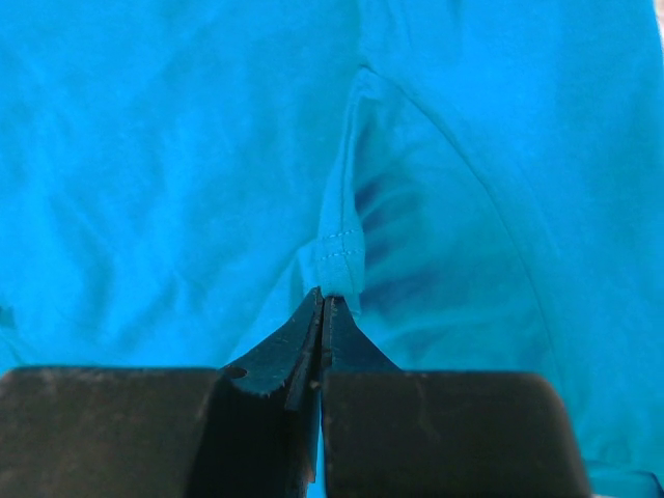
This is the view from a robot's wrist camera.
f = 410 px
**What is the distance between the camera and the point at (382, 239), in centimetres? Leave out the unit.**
17.8

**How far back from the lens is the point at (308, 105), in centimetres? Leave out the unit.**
15.9

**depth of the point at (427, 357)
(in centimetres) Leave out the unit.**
19.9

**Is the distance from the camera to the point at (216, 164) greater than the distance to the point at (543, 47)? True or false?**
True

